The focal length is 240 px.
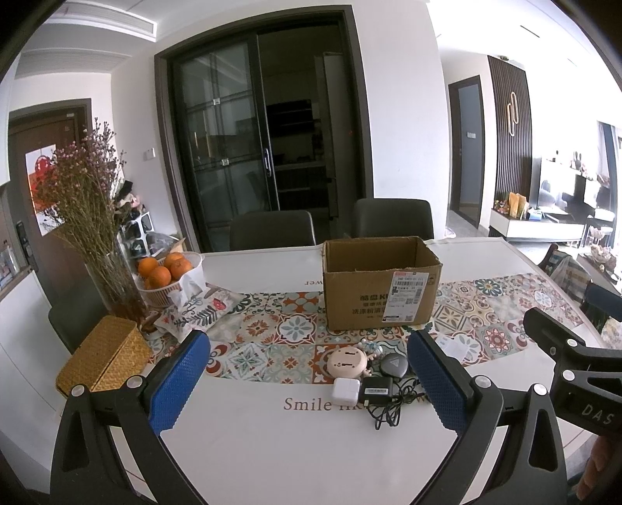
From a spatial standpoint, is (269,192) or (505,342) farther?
(269,192)

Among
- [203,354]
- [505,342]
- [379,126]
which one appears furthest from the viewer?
[379,126]

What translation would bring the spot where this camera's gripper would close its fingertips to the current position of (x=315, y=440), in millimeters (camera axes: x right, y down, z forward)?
(11, 243, 170)

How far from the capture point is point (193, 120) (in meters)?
1.503

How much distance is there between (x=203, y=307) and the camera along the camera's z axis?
1.780 ft

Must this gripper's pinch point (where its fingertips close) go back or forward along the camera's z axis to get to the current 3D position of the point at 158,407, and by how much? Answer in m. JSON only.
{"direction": "back", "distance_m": 0.071}

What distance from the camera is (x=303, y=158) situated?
311.2 cm

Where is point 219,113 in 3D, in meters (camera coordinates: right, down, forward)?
(-0.685, -1.164, 1.485)

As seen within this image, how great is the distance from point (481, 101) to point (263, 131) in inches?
107.52

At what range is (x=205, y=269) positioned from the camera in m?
0.847

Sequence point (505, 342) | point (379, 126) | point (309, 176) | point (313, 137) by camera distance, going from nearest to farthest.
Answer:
point (505, 342)
point (379, 126)
point (313, 137)
point (309, 176)

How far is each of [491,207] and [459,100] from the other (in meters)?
1.890

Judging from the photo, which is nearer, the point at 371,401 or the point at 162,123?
the point at 371,401

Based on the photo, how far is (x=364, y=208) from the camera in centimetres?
104.1

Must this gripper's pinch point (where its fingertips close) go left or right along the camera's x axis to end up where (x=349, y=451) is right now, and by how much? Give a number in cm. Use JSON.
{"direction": "right", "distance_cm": 6.3}

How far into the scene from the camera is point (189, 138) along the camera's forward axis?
62.06 inches

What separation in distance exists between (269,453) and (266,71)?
352.0 centimetres

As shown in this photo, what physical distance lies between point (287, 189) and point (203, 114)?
1.992 m

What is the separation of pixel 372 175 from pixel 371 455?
5.279ft

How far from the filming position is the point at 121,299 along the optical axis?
50.2 cm

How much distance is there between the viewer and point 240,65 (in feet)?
4.189

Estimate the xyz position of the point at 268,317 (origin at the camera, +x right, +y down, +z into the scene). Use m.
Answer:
(-0.100, 0.134, 0.583)

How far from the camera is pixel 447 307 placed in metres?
0.523

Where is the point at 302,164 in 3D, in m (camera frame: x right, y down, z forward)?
(-0.080, -1.412, 3.174)

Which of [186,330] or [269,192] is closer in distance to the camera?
[186,330]

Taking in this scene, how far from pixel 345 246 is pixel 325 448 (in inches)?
17.09

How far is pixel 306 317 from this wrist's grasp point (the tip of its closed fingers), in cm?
44.7
